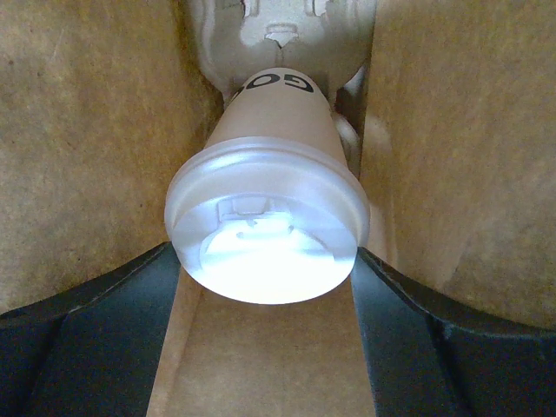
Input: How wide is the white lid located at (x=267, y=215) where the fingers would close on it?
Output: 8.0 centimeters
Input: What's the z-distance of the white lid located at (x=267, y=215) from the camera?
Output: 11.7 centimeters
